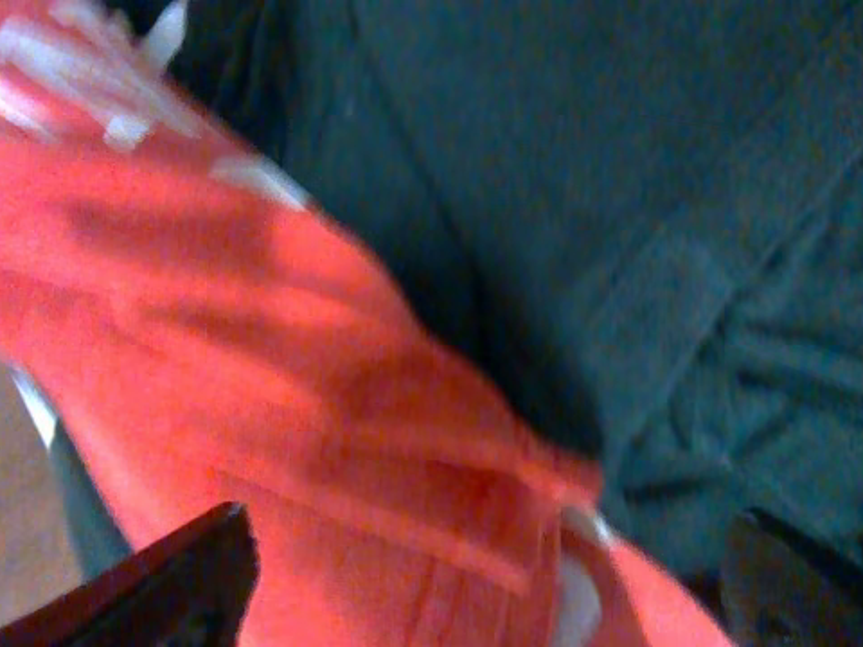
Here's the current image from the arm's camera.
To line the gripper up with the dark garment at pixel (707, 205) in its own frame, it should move 5.3 cm to the right and 3.8 cm up.
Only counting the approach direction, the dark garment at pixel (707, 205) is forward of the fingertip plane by 7.0 cm.
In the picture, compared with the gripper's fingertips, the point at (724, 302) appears higher.
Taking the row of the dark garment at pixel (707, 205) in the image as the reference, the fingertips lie below it.
